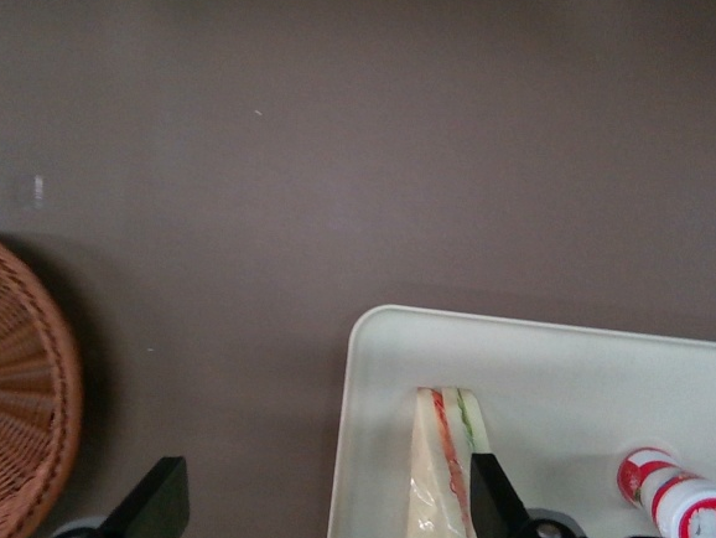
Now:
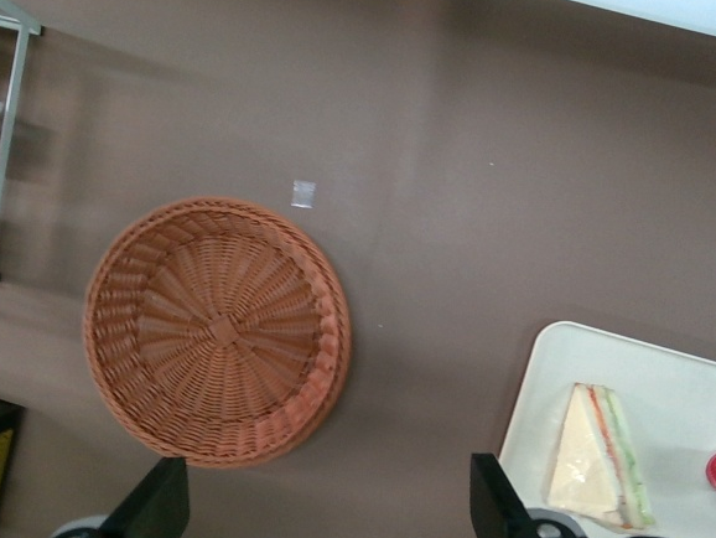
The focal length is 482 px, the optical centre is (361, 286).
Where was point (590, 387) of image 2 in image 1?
[437, 391]
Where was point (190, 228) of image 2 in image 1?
out of view
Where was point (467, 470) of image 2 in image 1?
[295, 530]
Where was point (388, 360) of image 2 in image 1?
[166, 393]
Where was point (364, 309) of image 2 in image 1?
[125, 330]
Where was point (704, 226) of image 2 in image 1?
[551, 147]
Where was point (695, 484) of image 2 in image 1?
[605, 502]
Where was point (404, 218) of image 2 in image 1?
[158, 202]
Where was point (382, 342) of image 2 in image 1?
[154, 371]
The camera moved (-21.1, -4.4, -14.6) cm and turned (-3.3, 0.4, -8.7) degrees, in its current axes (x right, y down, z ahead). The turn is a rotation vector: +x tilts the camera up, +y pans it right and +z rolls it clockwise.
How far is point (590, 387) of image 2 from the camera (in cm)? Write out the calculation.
Same point in image 1: (437, 391)
Lens distortion: small
With the camera's turn undone = (437, 391) rotated by (3.3, -0.4, 8.7) degrees = (418, 372)
Parallax in x = 418 - 590 = -172 px
Pixels from centre = 418 - 361 = 57 px
Depth = (focal length * move right - pixels from centre * move ahead) / parallax = (482 * (-21.1) - 57 * (-14.6)) / (-172) = (-10170.2 - (-832.2)) / (-172) = -9338 / (-172) = 54.3 cm
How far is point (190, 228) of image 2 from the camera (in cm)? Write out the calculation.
Same point in image 1: out of view, so can't triangulate
Estimated depth: about 53.1 cm
